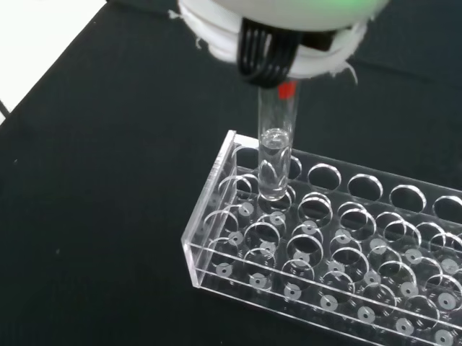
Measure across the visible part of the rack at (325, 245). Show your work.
Physical size ≈ 10.8 cm
Edge pixels: (313, 325), (355, 164)
Size in the image = √((355 - 313)² + (325 - 164)²) = 166 px
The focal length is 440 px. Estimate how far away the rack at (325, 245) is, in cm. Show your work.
Depth = focal length · physical size / size in the image = 440 · 10.8 / 166 = 28.6 cm
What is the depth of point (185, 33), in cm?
44.2
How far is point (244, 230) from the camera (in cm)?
31.8
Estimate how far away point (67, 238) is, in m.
0.32
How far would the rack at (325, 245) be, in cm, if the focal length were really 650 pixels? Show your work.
Depth = focal length · physical size / size in the image = 650 · 10.8 / 166 = 42.3 cm
